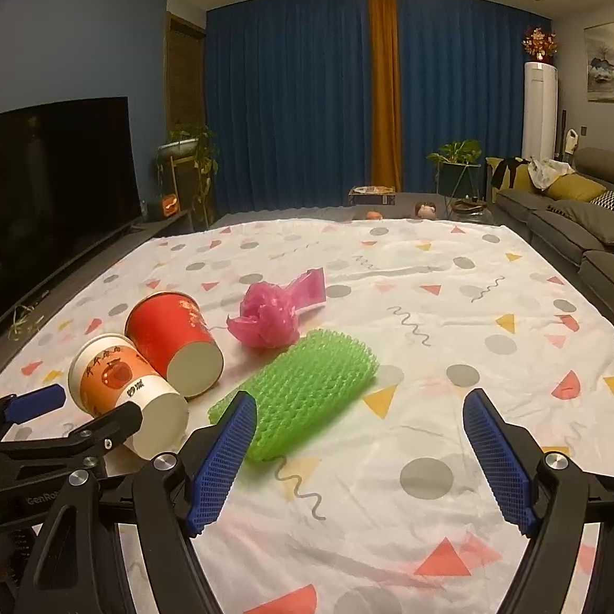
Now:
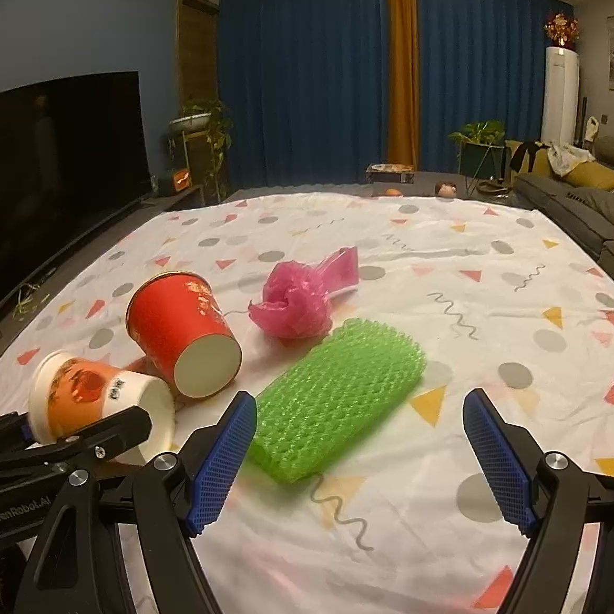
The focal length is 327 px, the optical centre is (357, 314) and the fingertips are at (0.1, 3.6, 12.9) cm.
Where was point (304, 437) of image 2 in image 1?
[267, 422]
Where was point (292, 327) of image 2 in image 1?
[263, 337]
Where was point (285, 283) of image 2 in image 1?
[258, 300]
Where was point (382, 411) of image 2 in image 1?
[336, 405]
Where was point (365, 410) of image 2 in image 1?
[319, 403]
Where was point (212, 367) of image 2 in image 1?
[199, 371]
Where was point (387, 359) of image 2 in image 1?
[341, 361]
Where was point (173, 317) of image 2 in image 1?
[166, 330]
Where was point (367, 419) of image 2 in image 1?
[322, 411]
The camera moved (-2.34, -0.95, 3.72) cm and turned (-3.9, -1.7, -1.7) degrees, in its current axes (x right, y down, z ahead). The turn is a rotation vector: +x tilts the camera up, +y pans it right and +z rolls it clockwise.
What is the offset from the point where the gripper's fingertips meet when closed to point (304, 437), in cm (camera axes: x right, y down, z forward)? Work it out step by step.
Match in image 1: (267, 422)
Lens distortion: small
With the camera's turn undone = (267, 422) rotated by (3.9, 1.7, 1.7) degrees = (276, 395)
Shift in y = 395 - 437 = -42 px
Pixels from centre = 395 - 314 = 81 px
Depth = (focal length × move down - pixels from centre × move ahead) / shift = (327 × (-0.95) - 81 × 3.72) / (-42) = (-310.65 - 301.32) / (-42) = -611.97 / (-42) = 14.6 cm
Right of the camera ≈ -2.5 cm
Down from the camera ≈ 5.8 cm
From the fingertips = (right, down, depth) - fingertips = (-2.5, 5.8, 14.6) - (0.1, 3.6, 12.9) = (-2.6, 2.2, 1.7) cm
If I closed now, would that point be between the fingertips? no
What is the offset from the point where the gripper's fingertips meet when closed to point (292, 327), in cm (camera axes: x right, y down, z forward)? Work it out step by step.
Match in image 1: (263, 337)
Lens distortion: too large to triangulate
Depth ≈ 22.3 cm
Right of the camera = (x - centre x) × depth / focal length = (292 - 357) × 22.3 / 327 = -4.4 cm
Down from the camera = (y - centre y) × depth / focal length = (327 - 314) × 22.3 / 327 = 0.9 cm
From the fingertips = (right, down, depth) - fingertips = (-4.4, 0.9, 22.3) - (0.1, 3.6, 12.9) = (-4.5, -2.7, 9.4) cm
If I closed now, would that point be between the fingertips? no
